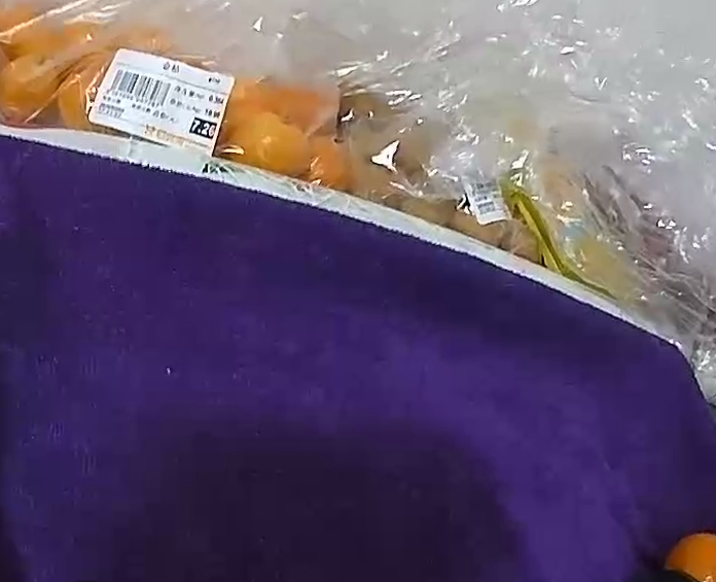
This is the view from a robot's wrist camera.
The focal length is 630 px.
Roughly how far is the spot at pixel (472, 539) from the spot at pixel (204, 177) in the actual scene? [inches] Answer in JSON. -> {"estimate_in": 5.8}
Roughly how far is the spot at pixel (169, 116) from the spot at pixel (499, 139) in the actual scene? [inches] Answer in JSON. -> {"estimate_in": 6.0}
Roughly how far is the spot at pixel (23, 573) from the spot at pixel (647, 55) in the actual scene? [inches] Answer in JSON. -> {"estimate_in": 15.2}
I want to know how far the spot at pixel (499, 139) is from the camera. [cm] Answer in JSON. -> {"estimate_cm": 30.1}
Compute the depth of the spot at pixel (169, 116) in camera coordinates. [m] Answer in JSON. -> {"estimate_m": 0.249}
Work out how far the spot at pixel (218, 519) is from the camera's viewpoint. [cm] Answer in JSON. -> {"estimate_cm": 15.2}
